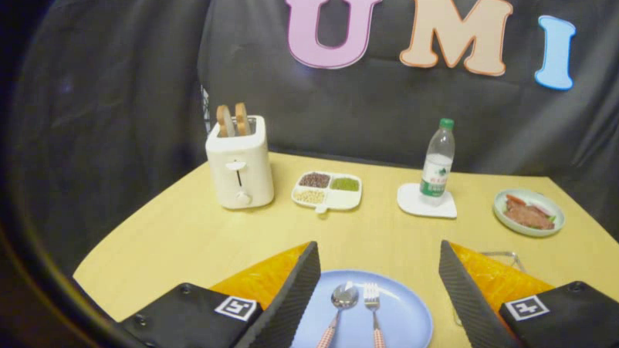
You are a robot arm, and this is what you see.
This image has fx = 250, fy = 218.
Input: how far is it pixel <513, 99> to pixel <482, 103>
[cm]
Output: Approximately 11.6 cm.
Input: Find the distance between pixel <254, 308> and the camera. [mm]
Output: Maybe 81 mm.
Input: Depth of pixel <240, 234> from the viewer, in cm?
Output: Around 46.6 cm.
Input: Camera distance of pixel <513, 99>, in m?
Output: 0.560 m from the camera.
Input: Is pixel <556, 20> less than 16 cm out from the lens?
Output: No.
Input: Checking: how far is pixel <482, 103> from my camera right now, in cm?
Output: Roughly 60.5 cm.
